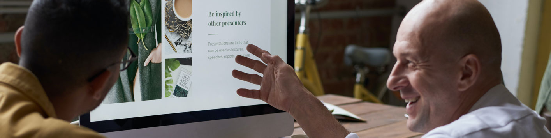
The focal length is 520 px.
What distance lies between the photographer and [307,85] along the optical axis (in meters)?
2.85

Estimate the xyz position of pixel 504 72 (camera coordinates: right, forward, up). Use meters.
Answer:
(0.99, 2.27, -0.01)

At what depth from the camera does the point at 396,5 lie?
3999mm

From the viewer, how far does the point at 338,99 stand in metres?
1.78

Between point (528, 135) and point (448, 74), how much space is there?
5.2 inches

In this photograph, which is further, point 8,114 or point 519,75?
point 519,75

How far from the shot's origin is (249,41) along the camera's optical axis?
990 mm

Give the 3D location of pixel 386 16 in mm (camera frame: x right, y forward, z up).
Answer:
(855, 4051, 403)

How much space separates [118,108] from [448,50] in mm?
525

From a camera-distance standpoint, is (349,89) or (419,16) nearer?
(419,16)

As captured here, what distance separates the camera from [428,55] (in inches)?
29.9

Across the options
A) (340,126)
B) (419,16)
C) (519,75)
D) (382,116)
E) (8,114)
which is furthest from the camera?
(519,75)

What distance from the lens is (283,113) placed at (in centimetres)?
106

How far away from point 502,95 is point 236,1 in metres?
0.48

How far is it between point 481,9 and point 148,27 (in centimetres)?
52

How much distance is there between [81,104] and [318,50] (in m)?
3.11

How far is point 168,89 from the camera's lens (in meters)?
0.91

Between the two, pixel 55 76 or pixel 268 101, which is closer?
pixel 55 76

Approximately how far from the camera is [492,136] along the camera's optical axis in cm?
69

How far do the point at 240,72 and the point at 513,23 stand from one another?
5.21 feet

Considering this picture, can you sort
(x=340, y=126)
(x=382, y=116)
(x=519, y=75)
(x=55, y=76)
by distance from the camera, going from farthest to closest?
(x=519, y=75)
(x=382, y=116)
(x=340, y=126)
(x=55, y=76)

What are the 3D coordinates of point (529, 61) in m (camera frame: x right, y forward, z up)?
(1.07, 2.22, 0.03)

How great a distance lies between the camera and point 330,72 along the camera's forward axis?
3.83m
